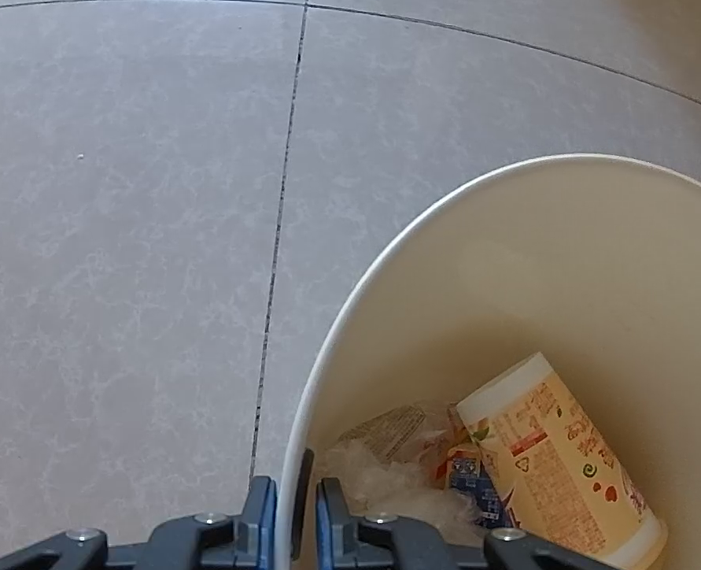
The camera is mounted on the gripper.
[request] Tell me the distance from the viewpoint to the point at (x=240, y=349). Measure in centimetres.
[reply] Roughly 41.3 cm from the viewpoint.
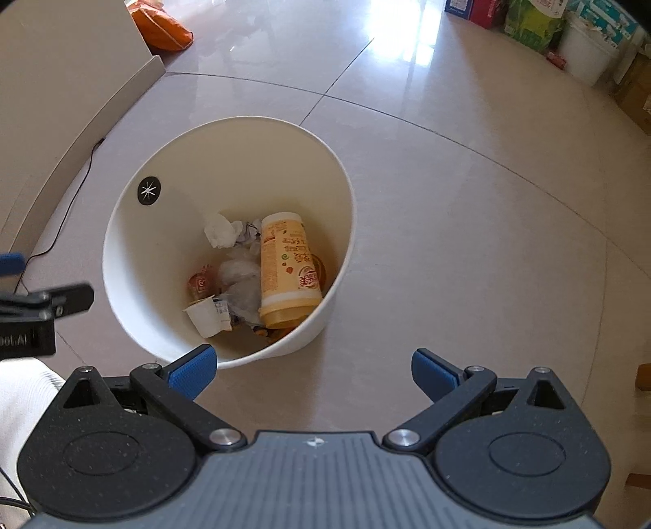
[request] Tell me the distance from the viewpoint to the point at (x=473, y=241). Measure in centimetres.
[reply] Roughly 46.3 cm from the viewpoint.
